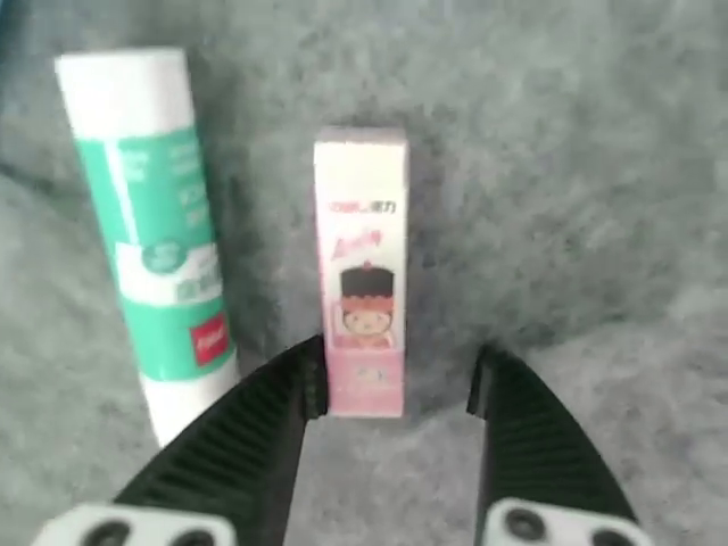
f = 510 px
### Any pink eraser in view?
Yes.

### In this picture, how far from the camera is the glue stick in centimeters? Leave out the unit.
9.6

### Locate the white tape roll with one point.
Not found.

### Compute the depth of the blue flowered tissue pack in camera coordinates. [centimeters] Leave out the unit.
Blue flowered tissue pack not visible.

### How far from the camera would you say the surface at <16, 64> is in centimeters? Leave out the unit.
9.8

